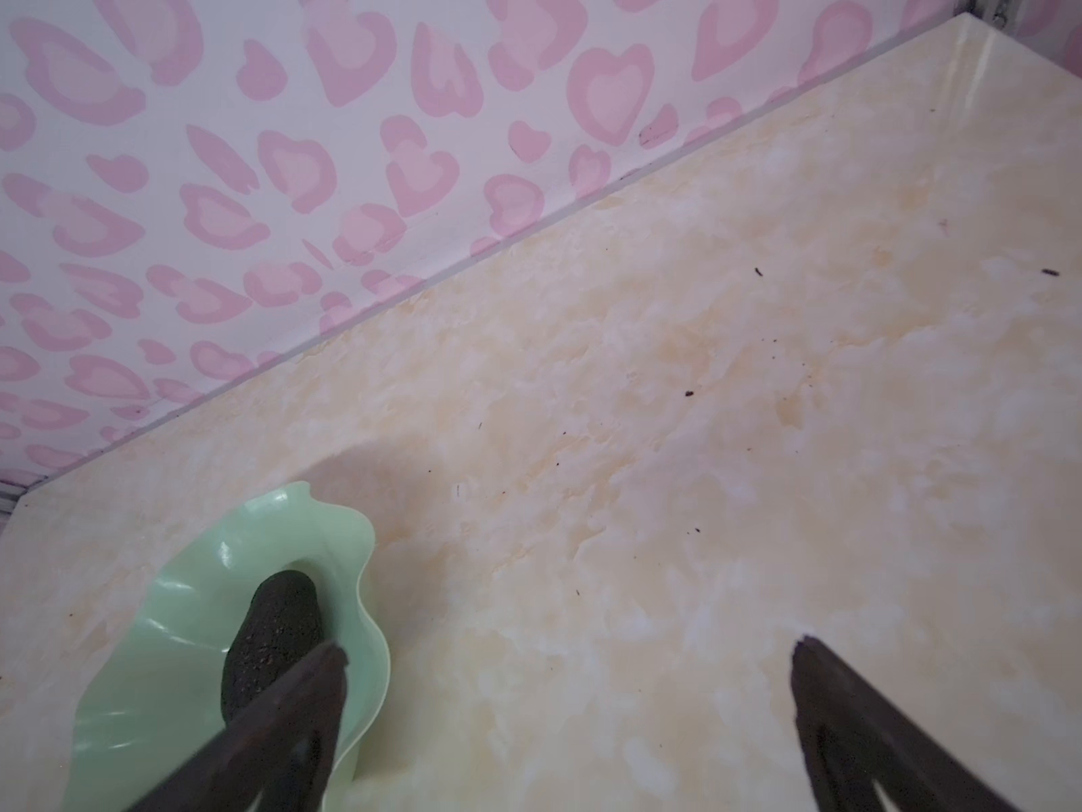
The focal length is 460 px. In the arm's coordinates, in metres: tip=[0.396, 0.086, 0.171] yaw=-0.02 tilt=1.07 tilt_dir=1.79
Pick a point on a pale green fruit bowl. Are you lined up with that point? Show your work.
Pale green fruit bowl: pixel (151, 700)
Spot straight below the gripper: (691, 686)
Gap right in the image ≈ -0.331 m
Gap up in the image ≈ -0.003 m
Image right, in the arm's axes = (cos(yaw), sin(yaw)) = (cos(-0.02), sin(-0.02)) = (1.000, -0.020)
Image up, in the arm's axes = (-sin(yaw), cos(yaw)) = (0.020, 1.000)
Move = gap right × image right + gap up × image up = -0.331 × (1.000, -0.020) + (-0.003) × (0.020, 1.000) = (-0.331, 0.004) m
New position = tip + move = (0.396, 0.086) + (-0.331, 0.004) = (0.065, 0.090) m
Distance to move = √((-0.331)² + 0.004²) = 0.331 m
Lined up (within 0.02 m)? 0.331 ≥ 0.02, so no
